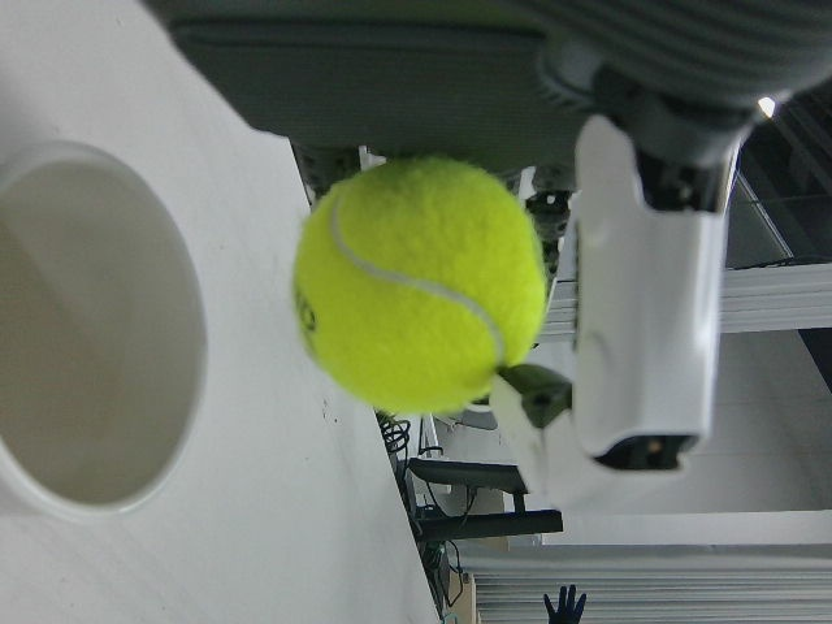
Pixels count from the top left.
For the ball, the width is 5 cm.
The depth of the ball is 10 cm.
Going straight from the ball near column 419, row 278 to the cup near column 91, row 326 covers 15 cm.
Judging by eye, the cup is 20 cm from the camera.
